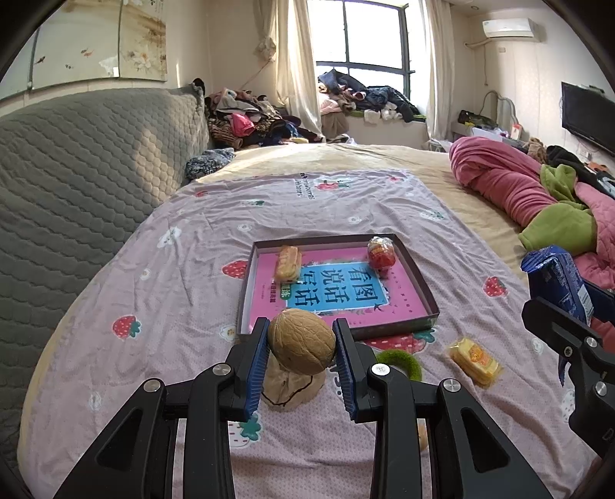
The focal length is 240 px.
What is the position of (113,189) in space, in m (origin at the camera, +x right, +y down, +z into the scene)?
(-0.643, -0.250, 0.580)

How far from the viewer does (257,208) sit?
0.655m

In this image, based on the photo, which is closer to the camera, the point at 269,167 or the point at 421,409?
the point at 421,409

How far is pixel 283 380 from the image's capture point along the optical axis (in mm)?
260

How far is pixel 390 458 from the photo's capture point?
0.041 metres

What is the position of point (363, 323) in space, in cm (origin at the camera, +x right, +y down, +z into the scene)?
(9.2, 9.2, 34.8)

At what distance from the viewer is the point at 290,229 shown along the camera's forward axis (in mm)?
547

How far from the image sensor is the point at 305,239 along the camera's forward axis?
49.0cm

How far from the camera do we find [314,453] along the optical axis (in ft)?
0.656

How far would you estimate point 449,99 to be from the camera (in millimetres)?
2037

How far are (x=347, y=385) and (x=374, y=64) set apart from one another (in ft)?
12.457

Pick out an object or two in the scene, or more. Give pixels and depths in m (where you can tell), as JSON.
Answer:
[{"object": "red wrapped sweet", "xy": [382, 251], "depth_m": 0.411}, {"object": "yellow wrapped cake", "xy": [474, 361], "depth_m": 0.237}, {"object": "grey headboard", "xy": [76, 172]}, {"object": "beige scrunchie", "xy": [292, 388], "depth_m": 0.250}, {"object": "strawberry sheet", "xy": [191, 269], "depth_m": 0.467}, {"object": "walnut", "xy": [301, 342], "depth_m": 0.097}]

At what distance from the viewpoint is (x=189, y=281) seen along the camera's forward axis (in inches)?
17.18

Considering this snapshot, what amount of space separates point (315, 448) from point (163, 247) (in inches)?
21.90

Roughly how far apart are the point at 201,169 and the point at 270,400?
117.8 centimetres

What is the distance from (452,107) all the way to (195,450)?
354.6 cm

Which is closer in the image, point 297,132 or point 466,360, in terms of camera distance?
point 466,360

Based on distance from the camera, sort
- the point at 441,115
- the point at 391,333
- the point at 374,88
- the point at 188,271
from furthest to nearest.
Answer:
the point at 374,88 → the point at 441,115 → the point at 188,271 → the point at 391,333
